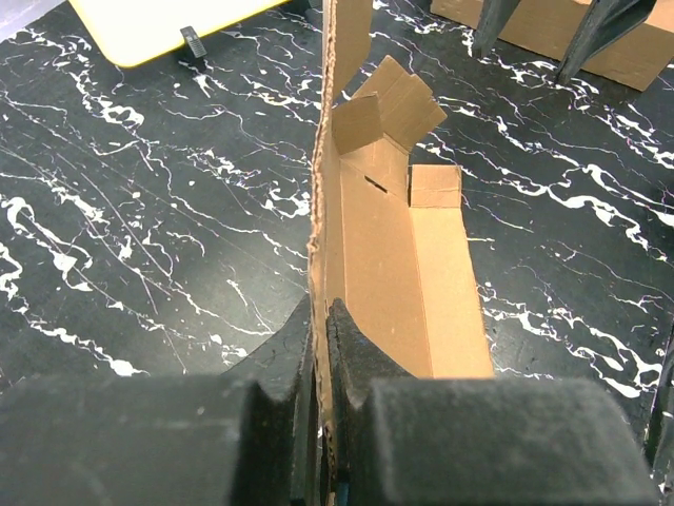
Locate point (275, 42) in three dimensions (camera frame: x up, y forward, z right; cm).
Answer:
(23.7, 45.8, -6.0)

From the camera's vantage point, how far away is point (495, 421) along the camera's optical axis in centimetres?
3.1

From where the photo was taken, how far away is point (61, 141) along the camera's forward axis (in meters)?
0.385

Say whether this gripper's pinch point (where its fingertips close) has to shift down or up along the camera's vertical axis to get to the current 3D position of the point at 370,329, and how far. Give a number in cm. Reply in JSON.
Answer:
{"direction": "down", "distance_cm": 2.7}

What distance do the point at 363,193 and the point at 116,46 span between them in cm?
28.5

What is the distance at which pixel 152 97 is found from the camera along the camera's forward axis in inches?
16.28

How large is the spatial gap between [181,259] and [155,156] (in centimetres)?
11.3

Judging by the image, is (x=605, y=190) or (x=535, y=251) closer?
(x=535, y=251)

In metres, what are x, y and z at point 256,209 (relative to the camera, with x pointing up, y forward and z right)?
(0.041, 0.363, -0.064)

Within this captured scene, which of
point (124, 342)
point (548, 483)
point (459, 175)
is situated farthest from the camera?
point (459, 175)

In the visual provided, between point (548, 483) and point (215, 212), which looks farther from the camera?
point (215, 212)

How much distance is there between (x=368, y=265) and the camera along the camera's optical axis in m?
0.285

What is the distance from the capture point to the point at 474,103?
1.418 feet

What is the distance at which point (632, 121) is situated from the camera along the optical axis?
43.3 cm

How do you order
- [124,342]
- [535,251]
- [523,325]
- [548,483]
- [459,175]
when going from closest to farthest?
[548,483]
[124,342]
[523,325]
[535,251]
[459,175]

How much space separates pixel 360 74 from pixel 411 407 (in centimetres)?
46.0

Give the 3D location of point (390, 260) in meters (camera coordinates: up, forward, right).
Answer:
(-0.004, 0.308, 0.045)

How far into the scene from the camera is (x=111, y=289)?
1.063ft

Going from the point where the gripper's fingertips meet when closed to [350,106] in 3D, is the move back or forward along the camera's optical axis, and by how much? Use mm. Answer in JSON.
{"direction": "forward", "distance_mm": 124}

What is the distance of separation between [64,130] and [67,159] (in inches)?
1.47

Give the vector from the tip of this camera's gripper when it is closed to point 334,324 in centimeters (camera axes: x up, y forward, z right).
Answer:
(0.0, -3.2, 0.3)

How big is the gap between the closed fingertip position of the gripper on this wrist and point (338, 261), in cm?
10.7

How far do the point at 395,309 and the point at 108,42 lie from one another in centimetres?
36.3

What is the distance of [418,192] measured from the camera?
367 mm

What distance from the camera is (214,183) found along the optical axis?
1.220 feet

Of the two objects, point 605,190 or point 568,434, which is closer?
point 568,434

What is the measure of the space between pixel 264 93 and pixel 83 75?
0.622 ft
